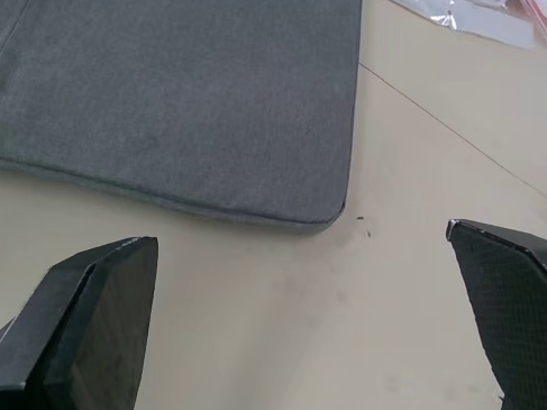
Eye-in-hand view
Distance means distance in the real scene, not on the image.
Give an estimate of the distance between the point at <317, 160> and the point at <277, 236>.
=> 1.9in
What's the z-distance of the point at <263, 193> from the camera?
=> 9.2in
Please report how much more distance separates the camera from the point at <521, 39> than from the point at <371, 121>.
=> 3.6in
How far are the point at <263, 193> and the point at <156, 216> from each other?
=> 2.3in
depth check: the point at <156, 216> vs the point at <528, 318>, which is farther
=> the point at <156, 216>
